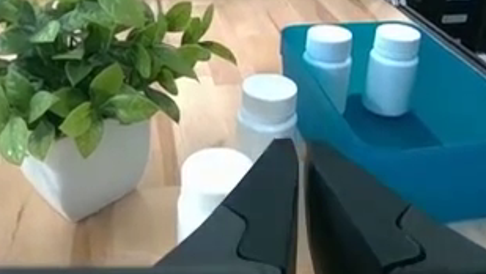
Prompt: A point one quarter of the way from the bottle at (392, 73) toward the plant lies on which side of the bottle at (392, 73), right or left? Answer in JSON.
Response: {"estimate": "left"}

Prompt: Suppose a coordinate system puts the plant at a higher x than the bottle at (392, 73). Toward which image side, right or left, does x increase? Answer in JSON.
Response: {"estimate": "left"}

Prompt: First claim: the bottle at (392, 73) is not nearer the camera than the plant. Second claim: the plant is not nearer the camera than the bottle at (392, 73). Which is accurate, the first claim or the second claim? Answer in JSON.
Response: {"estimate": "the first claim"}

